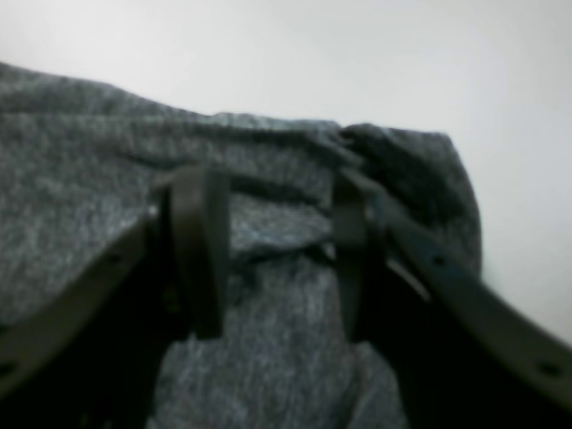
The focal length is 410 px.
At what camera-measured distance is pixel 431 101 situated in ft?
0.59

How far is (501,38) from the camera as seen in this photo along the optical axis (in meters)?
0.19

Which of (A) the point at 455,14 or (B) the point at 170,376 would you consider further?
(A) the point at 455,14

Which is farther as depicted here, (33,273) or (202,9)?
(202,9)

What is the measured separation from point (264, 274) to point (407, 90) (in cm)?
10.4

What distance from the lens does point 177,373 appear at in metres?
0.13

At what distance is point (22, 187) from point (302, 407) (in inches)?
4.89

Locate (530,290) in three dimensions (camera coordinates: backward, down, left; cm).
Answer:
(-16.3, 3.1, -9.8)

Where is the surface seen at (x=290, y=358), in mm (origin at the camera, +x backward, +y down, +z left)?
(-138, 50, -1)

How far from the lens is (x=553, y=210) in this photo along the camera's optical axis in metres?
0.17

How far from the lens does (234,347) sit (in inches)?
5.47

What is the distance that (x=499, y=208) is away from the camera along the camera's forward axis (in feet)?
0.56

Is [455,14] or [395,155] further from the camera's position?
[455,14]

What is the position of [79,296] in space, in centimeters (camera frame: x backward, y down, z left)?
(-6.9, 1.4, 3.6)

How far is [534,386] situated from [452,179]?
10.3cm

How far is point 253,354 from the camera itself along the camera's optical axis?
0.14m

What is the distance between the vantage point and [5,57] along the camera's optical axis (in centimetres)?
17.0

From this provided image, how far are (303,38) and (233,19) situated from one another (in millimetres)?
32

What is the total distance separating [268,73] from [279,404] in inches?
5.18

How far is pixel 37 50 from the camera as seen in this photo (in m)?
0.17

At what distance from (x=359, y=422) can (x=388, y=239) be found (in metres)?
0.08
